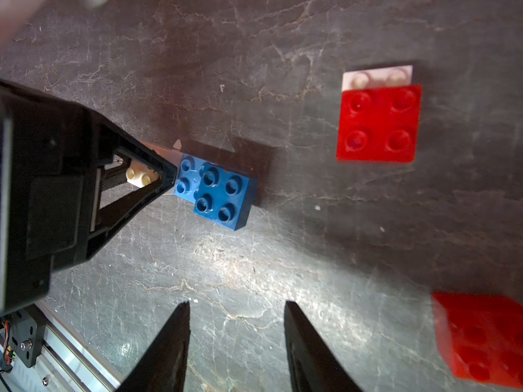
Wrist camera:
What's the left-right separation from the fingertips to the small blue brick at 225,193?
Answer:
0.006 m left
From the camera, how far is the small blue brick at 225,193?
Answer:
~0.133 m
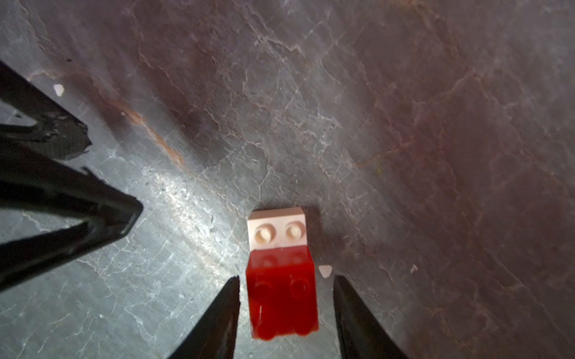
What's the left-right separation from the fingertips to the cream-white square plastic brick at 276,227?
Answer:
0.005 m left
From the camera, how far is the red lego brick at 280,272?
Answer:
~0.092 m
